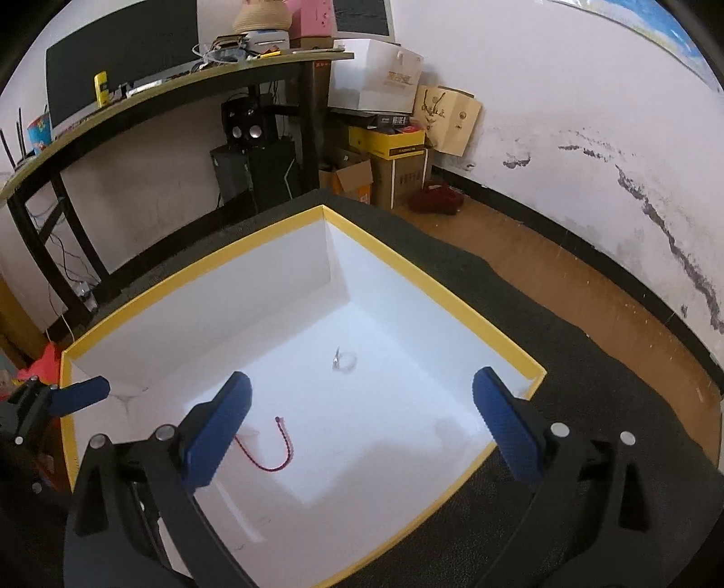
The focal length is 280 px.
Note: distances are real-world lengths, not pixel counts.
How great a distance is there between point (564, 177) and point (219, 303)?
55.90 inches

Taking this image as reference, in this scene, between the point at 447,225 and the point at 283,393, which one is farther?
the point at 447,225

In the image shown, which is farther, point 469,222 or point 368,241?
point 469,222

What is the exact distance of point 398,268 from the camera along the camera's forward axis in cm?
21.2

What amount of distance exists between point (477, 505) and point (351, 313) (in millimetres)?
232

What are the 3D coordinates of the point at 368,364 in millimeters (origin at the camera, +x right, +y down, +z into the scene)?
(5, 65, 261)

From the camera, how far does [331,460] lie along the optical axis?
199 millimetres

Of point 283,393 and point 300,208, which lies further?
point 300,208

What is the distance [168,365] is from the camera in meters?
0.234

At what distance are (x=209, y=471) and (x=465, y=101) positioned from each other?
4.807 feet

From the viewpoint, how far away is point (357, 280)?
0.277 metres

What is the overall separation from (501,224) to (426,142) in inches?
21.72

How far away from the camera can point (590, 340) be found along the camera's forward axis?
0.896 ft

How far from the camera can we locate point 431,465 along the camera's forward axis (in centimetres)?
19.4

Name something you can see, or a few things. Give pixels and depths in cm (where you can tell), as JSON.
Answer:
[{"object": "silver ring", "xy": [343, 360]}, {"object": "cracked white wall", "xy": [611, 136]}, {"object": "dark mat", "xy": [588, 407], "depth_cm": 21.2}]

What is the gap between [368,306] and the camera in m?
0.286

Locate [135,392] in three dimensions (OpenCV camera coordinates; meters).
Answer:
(-0.251, 0.106, 0.214)

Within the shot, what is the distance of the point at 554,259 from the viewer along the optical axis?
3.560 ft
